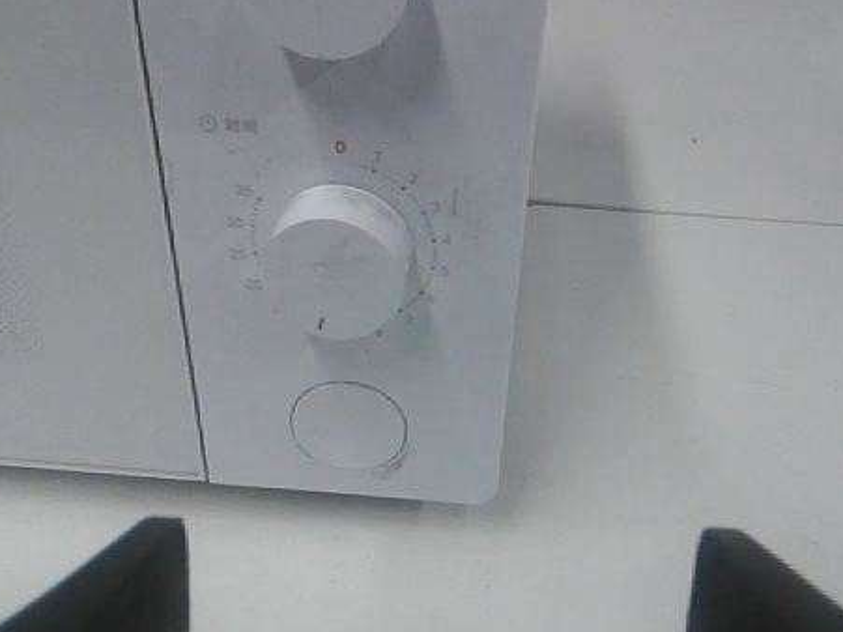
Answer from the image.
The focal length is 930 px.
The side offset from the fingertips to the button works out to twenty-seven millimetres left.
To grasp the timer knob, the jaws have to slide left.
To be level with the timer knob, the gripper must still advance one hundred nineteen millimetres.
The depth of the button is two hundred seventy-nine millimetres.
